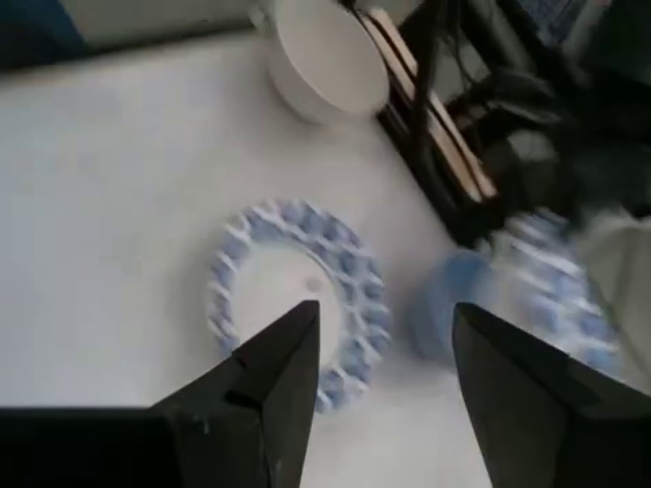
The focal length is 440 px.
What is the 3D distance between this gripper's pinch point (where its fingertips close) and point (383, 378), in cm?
41.0

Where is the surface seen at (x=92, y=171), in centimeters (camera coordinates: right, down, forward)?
(-20.0, -6.3, 38.6)

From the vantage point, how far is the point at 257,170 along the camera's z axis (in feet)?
1.57

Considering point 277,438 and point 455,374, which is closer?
point 277,438

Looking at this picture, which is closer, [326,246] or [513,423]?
[513,423]

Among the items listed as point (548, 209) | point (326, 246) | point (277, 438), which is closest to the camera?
point (277, 438)

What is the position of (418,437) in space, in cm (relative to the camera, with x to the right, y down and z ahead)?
(10.7, 22.1, 49.7)

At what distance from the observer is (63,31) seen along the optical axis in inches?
15.77

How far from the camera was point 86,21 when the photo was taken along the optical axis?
42.8 cm

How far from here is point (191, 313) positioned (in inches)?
15.53

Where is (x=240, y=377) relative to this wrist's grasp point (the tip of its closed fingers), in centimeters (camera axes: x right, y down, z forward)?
(-2.8, 0.1, -4.2)

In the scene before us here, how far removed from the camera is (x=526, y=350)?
0.08 meters

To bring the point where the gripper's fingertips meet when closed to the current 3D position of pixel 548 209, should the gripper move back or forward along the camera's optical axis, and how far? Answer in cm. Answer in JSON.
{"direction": "forward", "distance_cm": 21.8}

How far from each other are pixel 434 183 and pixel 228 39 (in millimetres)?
326

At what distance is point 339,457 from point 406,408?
107mm

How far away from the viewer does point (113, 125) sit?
1.333 feet

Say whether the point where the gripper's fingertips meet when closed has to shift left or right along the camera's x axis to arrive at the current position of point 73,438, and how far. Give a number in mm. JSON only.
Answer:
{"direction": "left", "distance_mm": 35}

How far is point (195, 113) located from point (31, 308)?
0.777ft

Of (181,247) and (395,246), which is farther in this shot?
(395,246)

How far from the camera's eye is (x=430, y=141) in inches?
24.97

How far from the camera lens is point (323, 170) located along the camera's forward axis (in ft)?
1.76

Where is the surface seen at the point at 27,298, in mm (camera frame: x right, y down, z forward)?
(-217, 40, 327)

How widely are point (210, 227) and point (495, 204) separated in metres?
0.37

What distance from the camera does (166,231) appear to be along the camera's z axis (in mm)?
401

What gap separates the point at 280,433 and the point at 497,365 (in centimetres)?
4.0

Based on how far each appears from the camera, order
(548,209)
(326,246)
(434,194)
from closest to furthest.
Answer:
1. (548,209)
2. (326,246)
3. (434,194)

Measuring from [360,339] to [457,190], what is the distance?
31.0cm
